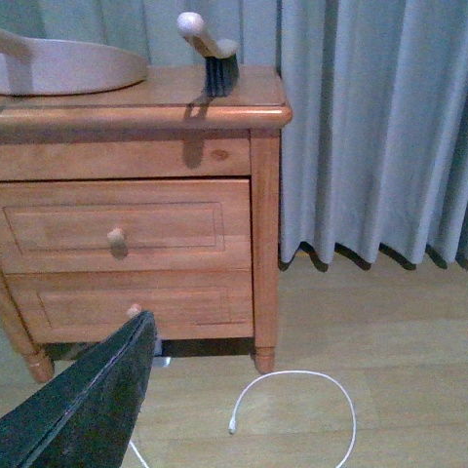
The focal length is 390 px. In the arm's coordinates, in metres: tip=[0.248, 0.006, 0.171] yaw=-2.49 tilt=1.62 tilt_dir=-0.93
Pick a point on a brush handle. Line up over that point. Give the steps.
Brush handle: pixel (191, 24)
Where the gripper would land: below the image
Offset right in the image ~ -0.102 m
Offset up in the image ~ 0.415 m
Image right, in the arm's axes = (cos(yaw), sin(yaw)) = (cos(-2.49), sin(-2.49)) = (-0.795, -0.606)
Image up, in the arm's axes = (-sin(yaw), cos(yaw)) = (0.606, -0.795)
Move = offset right * image right + offset up * image up = -0.102 * (-0.795, -0.606) + 0.415 * (0.606, -0.795) = (0.333, -0.268) m
Target = tip + move = (0.248, 0.006) + (0.333, -0.268) = (0.581, -0.262) m
Length of the move = sqrt(0.333**2 + (-0.268)**2) = 0.427 m
Lined up before moving (within 0.02 m)? 0.427 >= 0.02, so no
